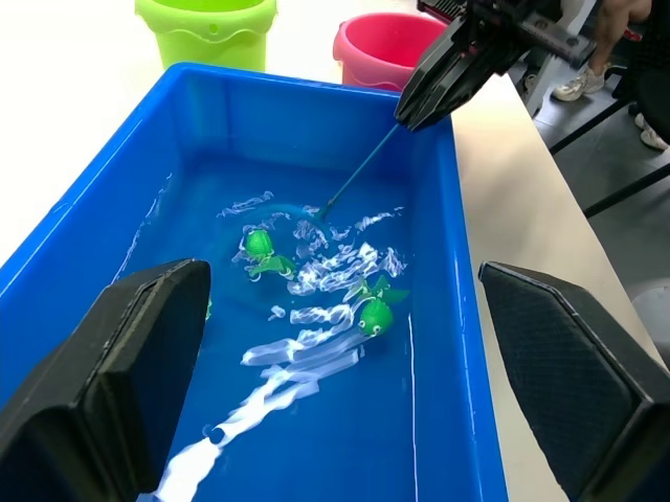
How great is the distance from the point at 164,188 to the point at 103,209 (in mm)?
66

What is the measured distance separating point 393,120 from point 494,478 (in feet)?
0.648

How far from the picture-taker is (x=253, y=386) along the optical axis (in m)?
0.197

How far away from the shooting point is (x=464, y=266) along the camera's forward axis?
178mm

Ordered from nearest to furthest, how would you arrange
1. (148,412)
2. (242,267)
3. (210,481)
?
(148,412) → (210,481) → (242,267)

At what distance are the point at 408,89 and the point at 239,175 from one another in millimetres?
130

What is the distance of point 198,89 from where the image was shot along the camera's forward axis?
0.266m

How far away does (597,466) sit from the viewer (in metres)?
0.062

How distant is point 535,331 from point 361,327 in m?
0.146

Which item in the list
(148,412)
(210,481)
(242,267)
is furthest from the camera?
(242,267)

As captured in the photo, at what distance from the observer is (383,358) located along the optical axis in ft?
0.688

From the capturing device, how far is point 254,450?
0.588 ft

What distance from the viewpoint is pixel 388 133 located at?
0.847ft

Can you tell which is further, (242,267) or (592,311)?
(242,267)

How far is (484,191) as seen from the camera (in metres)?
0.330

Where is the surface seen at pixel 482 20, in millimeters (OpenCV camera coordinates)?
(80, -122, 215)

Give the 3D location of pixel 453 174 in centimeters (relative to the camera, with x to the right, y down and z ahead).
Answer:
(6.5, -4.1, 21.8)

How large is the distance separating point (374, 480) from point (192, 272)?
0.140 m

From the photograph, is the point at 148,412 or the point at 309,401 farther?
the point at 309,401

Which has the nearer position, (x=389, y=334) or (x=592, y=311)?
(x=592, y=311)

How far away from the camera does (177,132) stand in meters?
0.264

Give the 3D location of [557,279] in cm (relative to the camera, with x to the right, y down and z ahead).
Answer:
(4.4, 0.6, 7.8)

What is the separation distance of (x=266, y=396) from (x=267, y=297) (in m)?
0.055
